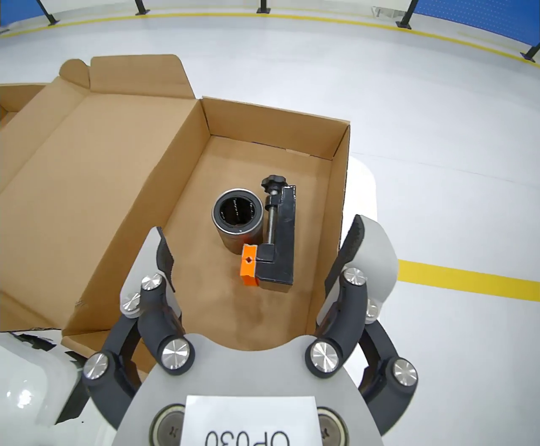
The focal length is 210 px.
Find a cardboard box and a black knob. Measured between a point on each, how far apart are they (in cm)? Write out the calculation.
Cardboard box: pixel (115, 150), depth ≈ 25.3 cm
Black knob: pixel (272, 181), depth ≈ 24.4 cm
Gap across the image ≈ 19.8 cm
Depth gap = 25.3 - 24.4 = 0.9 cm
Distance = √(gap across the image² + depth gap²) = √(19.8² + 0.9²) = 19.8 cm
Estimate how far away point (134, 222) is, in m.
0.23
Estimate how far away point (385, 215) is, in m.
0.94
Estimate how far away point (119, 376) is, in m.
0.07
